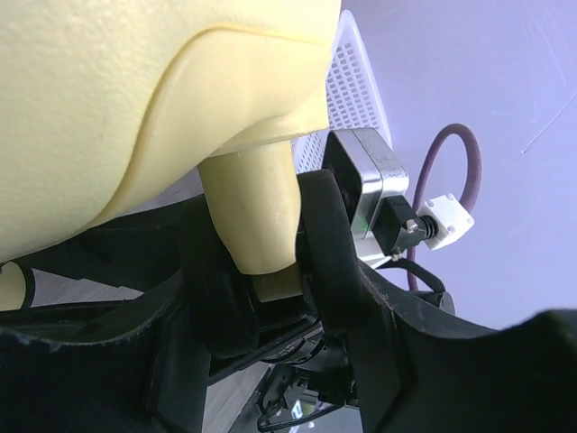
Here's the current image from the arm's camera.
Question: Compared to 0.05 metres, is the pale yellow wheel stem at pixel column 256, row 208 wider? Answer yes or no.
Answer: no

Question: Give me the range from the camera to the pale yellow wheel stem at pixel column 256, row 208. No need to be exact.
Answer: approx. 0.10 metres

